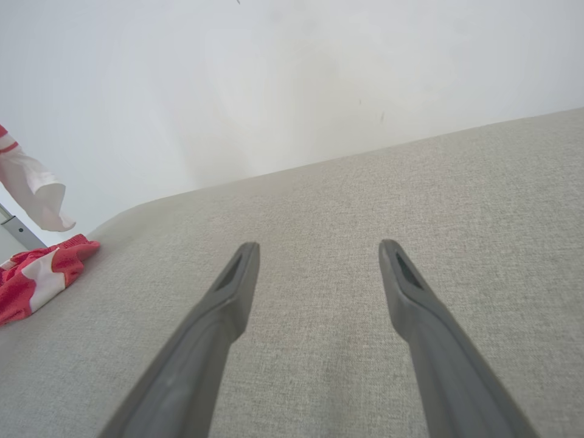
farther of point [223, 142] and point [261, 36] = point [223, 142]
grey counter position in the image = [488, 201]
